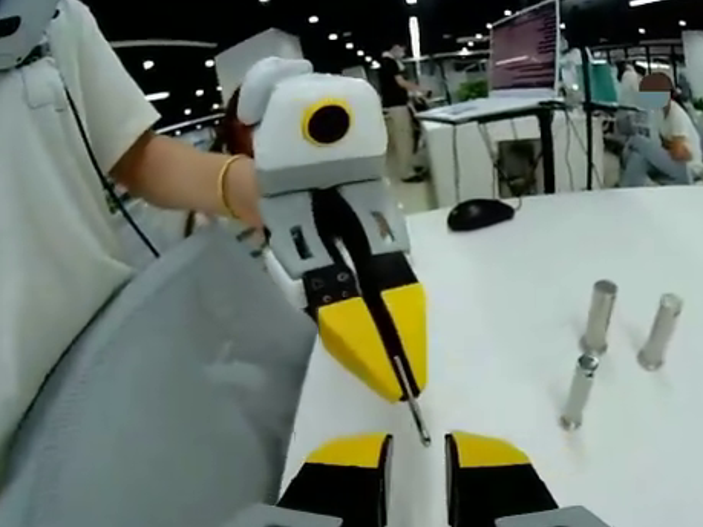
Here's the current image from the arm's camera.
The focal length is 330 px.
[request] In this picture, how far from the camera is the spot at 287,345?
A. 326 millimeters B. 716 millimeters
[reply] A
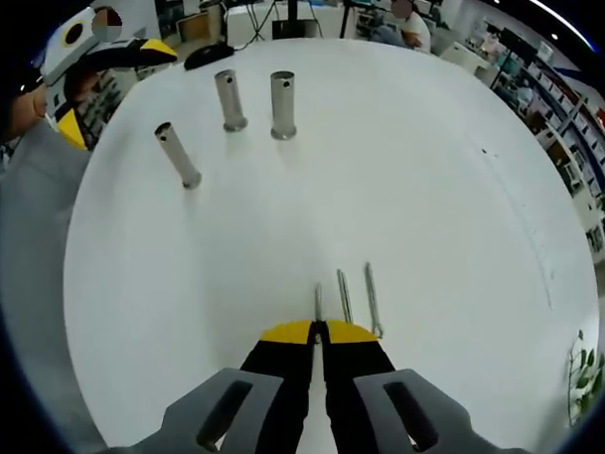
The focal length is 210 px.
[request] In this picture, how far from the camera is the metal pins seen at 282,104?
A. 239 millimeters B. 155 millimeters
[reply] B
